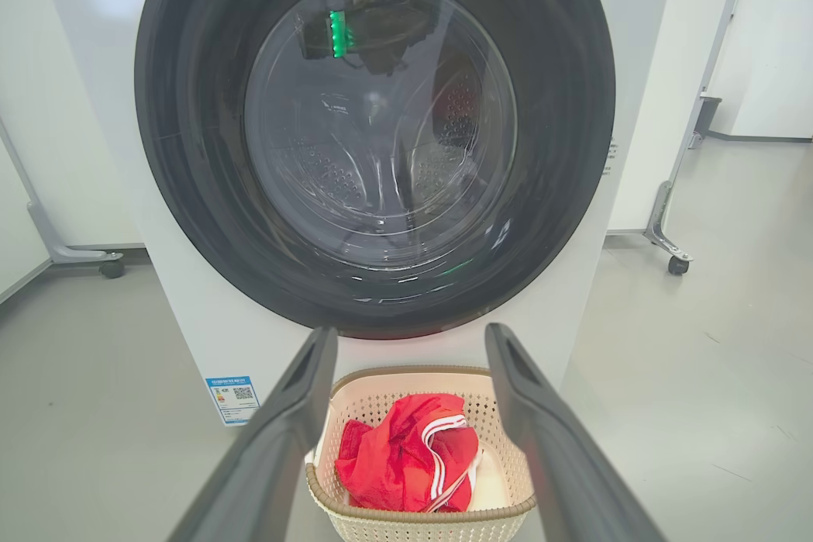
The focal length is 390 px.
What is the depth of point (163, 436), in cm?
59.6
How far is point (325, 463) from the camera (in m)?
0.44
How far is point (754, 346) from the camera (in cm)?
77.7
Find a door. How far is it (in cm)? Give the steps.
Location: (552, 167)
Edge pixels: (150, 167), (602, 167)
Size in the image = 602 − 150 = 452 px
Real size ≈ 44.6 cm
Distance = focal length × real size ÷ size in the image = 390 × 44.6 ÷ 452 = 38.5 cm
